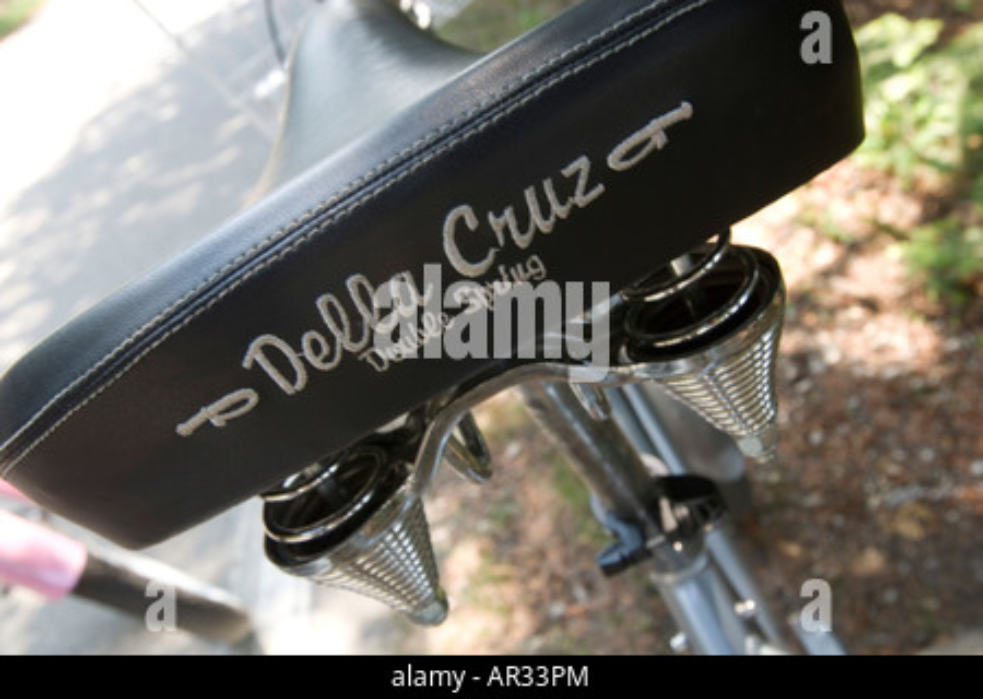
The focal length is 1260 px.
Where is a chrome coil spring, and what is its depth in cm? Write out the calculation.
Position in the image: (715, 337)
Endpoints: (687, 256), (754, 457)
Span in the image = √((754 - 687)² + (457 - 256)²) = 212 px
Physical span ≈ 7.0 cm
Distance from the camera = focal length × physical span / span in the image = 1260 × 7.0 / 212 = 41.6 cm
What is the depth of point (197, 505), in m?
0.393
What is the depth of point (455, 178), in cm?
34.7
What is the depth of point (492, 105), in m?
0.344
